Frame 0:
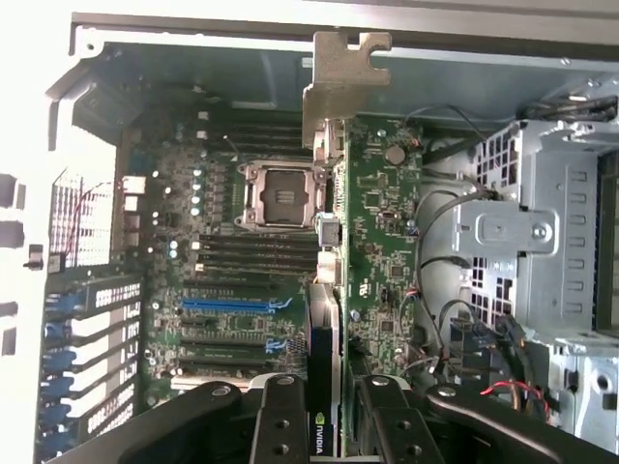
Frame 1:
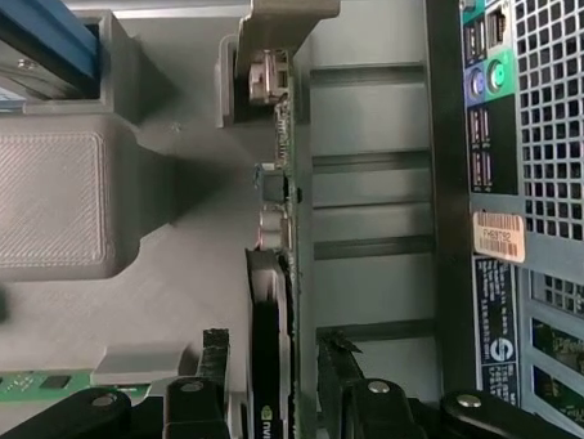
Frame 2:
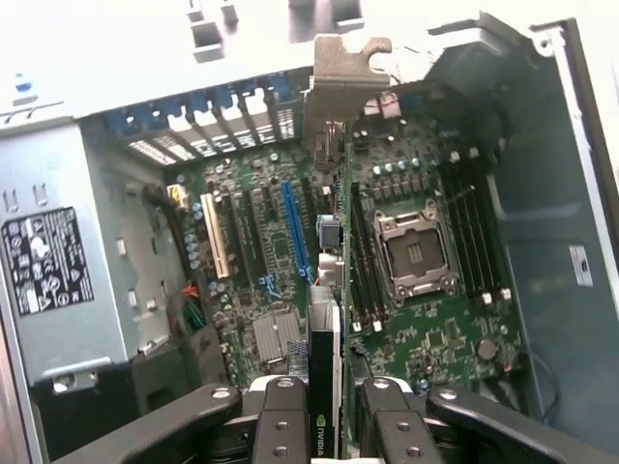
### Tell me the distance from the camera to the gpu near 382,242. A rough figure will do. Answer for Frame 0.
From the lens, the gpu near 382,242 is about 40 cm away.

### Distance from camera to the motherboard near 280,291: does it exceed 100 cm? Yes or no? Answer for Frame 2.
no

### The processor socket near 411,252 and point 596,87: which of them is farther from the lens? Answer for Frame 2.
From the camera's viewpoint, the farther of the processor socket near 411,252 and point 596,87 is the processor socket near 411,252.

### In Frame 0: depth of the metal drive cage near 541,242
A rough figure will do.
The camera is separated from the metal drive cage near 541,242 by 32 cm.

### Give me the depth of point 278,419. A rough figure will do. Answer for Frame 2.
Relative to the camera, point 278,419 sits at a depth of 9 cm.

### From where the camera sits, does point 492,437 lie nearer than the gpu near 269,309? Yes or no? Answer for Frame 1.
yes

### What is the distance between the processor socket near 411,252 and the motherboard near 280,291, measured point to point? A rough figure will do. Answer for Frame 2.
The segment joining the processor socket near 411,252 and the motherboard near 280,291 has a length of 14 cm.

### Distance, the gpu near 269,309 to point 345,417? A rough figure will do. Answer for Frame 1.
The vector from the gpu near 269,309 to point 345,417 has a length of 5 cm.

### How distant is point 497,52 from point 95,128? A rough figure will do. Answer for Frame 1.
A string stretched from point 95,128 to point 497,52 would measure 16 cm.

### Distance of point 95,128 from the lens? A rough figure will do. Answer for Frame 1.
The camera sees point 95,128 at a depth of 8 cm.

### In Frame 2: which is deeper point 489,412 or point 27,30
Measured from the camera, the farther of point 489,412 and point 27,30 is point 27,30.

